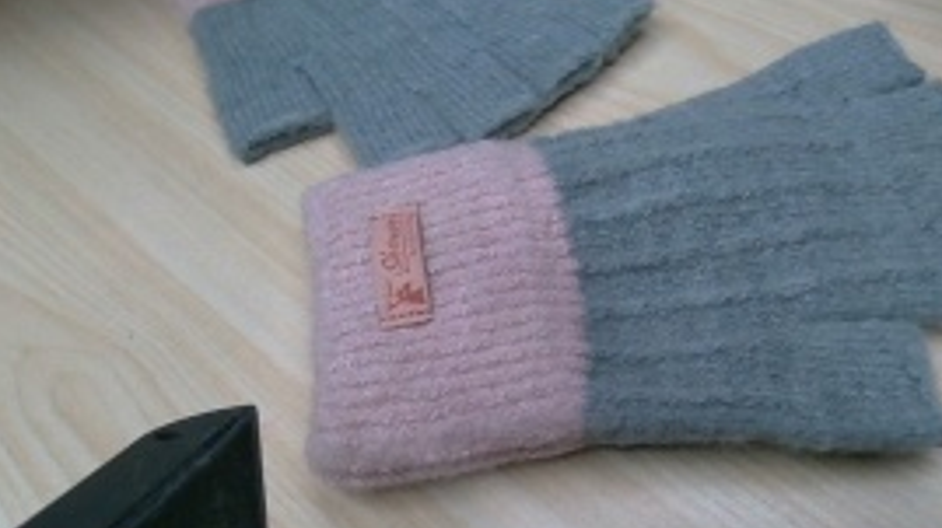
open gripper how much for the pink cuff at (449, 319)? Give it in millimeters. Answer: 54 mm
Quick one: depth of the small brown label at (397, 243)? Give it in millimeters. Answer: 158 mm
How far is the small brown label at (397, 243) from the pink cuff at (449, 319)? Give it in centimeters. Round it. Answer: 2 cm
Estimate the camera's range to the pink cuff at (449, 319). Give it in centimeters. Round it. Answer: 15 cm
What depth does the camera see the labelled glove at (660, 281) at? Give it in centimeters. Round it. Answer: 16 cm
